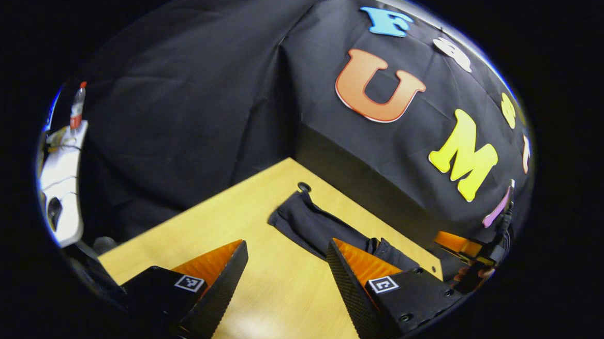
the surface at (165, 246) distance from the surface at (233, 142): 56 cm
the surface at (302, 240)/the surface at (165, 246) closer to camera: The surface at (165, 246)
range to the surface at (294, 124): 65 cm
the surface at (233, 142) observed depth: 67 cm
